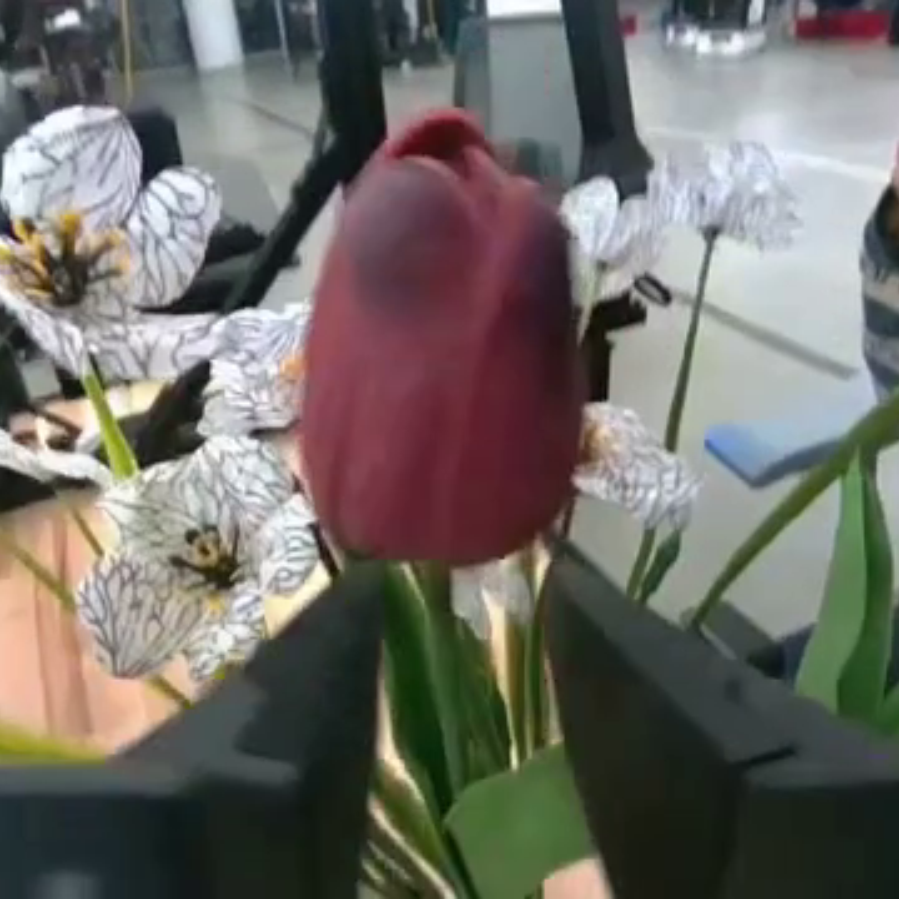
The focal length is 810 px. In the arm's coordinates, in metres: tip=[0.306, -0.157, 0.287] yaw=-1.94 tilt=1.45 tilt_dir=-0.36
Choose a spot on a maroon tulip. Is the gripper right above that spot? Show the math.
Maroon tulip: pixel (440, 350)
Where the gripper would land: (466, 597)
Gap right in the picture ≈ -0.001 m
Gap up in the picture ≈ 0.001 m
Picture right, in the arm's axes = (cos(yaw), sin(yaw)) = (cos(-1.94), sin(-1.94)) = (-0.361, -0.933)
Picture up, in the arm's axes = (-sin(yaw), cos(yaw)) = (0.933, -0.361)
Move = gap right × picture right + gap up × picture up = -0.001 × (-0.361, -0.933) + 0.001 × (0.933, -0.361) = (0.001, 0.001) m
New position = tip + move = (0.306, -0.157) + (0.001, 0.001) = (0.307, -0.156) m
Distance to move = √(0.001² + 0.001²) = 0.001 m
Lined up (within 0.02 m)? 0.001 < 0.02, so yes
